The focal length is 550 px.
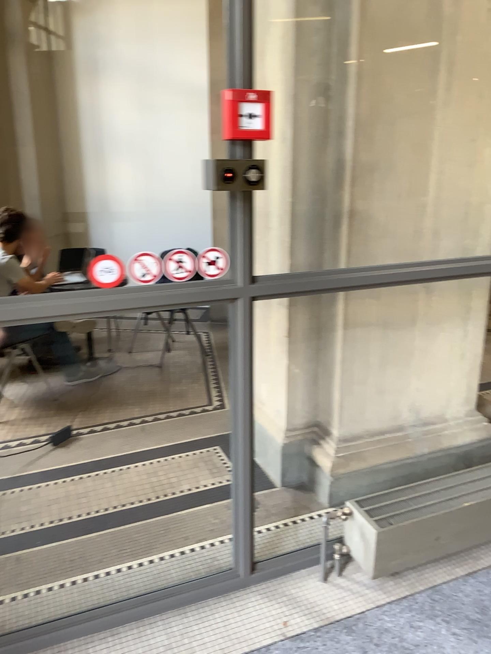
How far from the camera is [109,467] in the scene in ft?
9.50

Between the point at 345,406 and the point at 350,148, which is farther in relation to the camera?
the point at 345,406

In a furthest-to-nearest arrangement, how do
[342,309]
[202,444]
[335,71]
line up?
[202,444] → [342,309] → [335,71]

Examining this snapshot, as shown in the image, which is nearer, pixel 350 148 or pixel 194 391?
pixel 350 148

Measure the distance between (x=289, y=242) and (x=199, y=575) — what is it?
1427 mm

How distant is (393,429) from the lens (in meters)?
2.72

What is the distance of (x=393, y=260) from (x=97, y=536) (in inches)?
70.2

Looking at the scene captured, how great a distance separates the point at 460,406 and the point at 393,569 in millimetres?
1079

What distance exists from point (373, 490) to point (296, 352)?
74cm

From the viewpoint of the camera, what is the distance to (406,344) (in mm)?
2633

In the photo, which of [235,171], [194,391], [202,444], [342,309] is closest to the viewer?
[235,171]

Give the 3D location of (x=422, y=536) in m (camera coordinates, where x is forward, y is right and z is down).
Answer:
(2.04, 0.66, 0.79)

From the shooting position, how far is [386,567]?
2.03 metres

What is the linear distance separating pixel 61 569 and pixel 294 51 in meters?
2.30

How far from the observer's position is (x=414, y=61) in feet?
7.39

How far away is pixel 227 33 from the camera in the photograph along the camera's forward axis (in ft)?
5.17

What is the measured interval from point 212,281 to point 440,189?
1331mm

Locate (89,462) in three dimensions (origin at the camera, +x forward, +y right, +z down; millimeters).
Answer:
(2947, -848, 742)

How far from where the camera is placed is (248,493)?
79.0 inches

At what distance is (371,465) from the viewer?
2641 millimetres

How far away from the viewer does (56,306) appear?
1.55m

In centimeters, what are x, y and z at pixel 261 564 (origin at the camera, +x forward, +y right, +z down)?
(214, 6, 94)

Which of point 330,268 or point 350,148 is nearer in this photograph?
point 350,148
